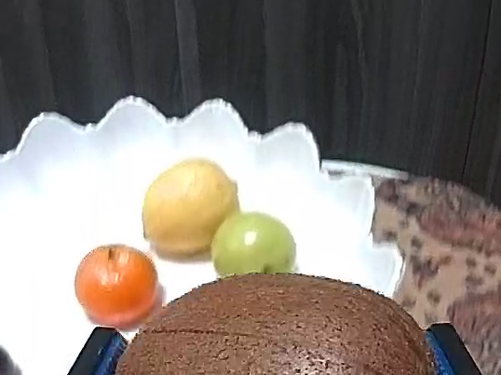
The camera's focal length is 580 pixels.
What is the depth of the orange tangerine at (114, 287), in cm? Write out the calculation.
True size ≈ 4.7 cm
Edges: (74, 287), (160, 287)
Size in the image = 160 - 74 = 86 px
Depth = focal length × true size / size in the image = 580 × 4.7 / 86 = 31.7 cm
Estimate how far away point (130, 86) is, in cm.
74.6
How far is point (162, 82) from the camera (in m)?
0.743
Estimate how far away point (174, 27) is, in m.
0.698
